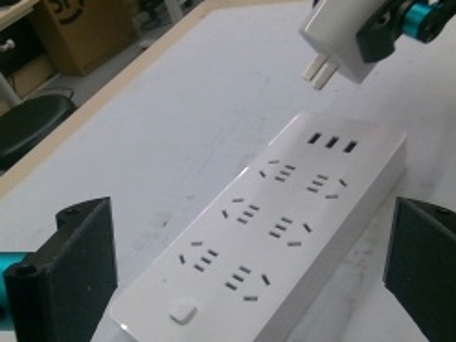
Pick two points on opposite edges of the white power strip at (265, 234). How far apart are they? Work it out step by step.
Actual span ≈ 9.1 cm
Edges: (221, 193), (322, 287)
Apparent span = √((322 − 221)² + (287 − 193)²) = 138 px
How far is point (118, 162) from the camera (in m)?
0.399
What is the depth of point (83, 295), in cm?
8.7
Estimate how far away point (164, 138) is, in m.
0.406
